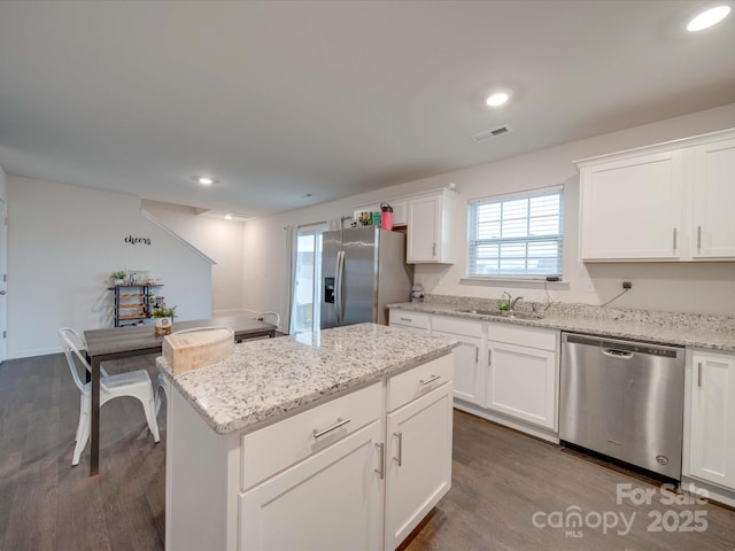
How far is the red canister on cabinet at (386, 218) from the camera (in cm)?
368.9
